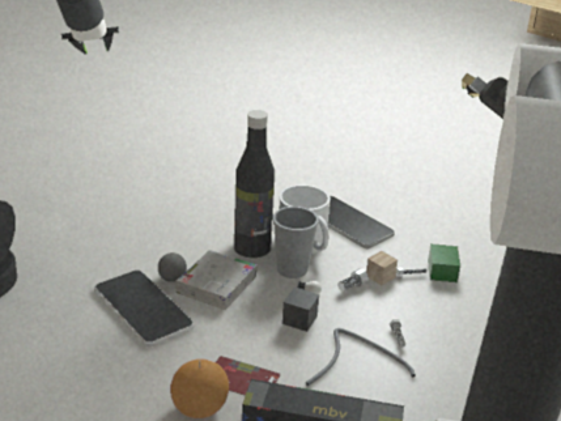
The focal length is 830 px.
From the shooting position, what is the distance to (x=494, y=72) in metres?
2.044

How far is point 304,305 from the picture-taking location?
1135 mm

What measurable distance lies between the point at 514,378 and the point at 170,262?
709mm

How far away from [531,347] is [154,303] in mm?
713

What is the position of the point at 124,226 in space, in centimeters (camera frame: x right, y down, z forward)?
(-25.0, 2.6, 135.4)

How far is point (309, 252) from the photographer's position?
4.060ft

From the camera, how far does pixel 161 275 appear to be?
1213 millimetres

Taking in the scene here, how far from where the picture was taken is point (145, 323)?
1135 mm

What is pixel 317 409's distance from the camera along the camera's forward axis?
3.180 feet

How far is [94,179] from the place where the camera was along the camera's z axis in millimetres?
1481

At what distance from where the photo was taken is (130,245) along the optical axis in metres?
1.309

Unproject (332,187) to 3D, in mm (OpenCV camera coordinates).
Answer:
(95, -41, 1498)
